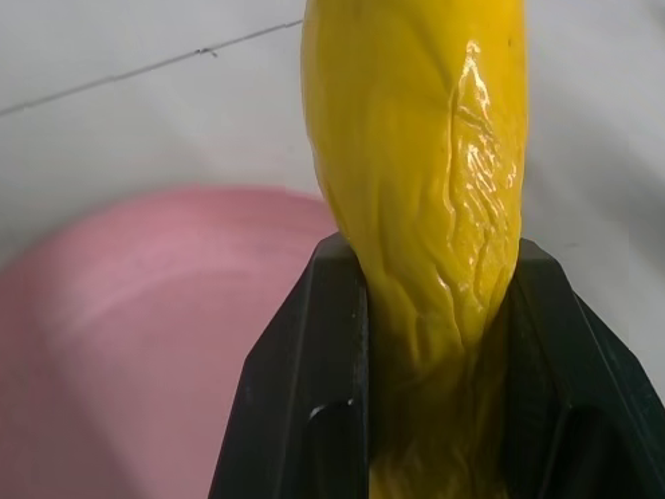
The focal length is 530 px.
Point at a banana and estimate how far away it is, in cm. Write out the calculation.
Location: (420, 146)
Endpoints: (327, 199), (520, 199)
Size in the image = 520 − 327 = 193 px
Physical size ≈ 2.6 cm
Depth = focal length × physical size ÷ size in the image = 530 × 2.6 ÷ 193 = 7.1 cm
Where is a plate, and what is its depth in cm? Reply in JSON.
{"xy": [103, 334], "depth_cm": 17.1}
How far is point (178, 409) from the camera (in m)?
0.168
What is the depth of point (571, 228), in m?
0.293
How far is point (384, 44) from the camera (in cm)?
6.7
